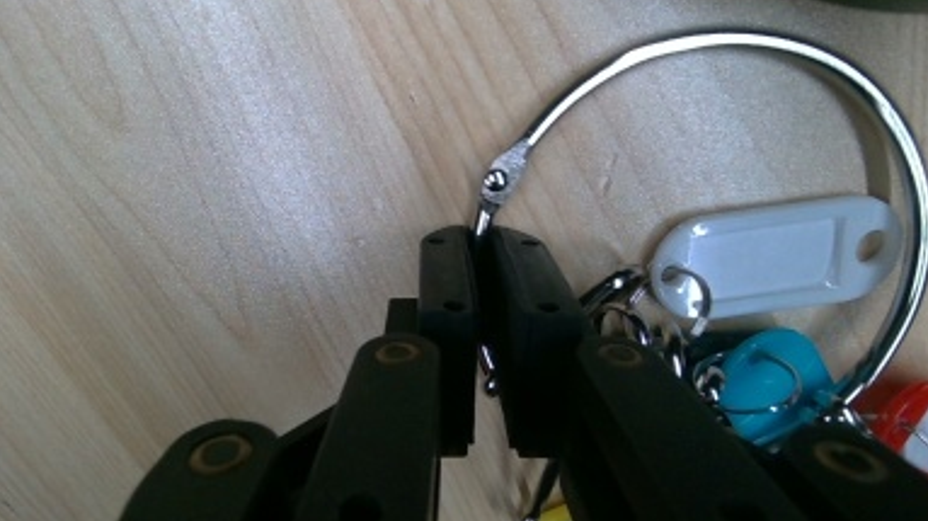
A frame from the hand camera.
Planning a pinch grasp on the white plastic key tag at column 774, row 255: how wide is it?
~2.1 centimetres

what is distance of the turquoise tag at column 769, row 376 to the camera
~9.9 centimetres

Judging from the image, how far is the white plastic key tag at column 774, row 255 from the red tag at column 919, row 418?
~4.8 centimetres

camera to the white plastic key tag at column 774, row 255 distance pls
~10.0 centimetres

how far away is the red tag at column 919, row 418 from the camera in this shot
~10.7 centimetres

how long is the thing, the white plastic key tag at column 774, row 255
~4.8 centimetres

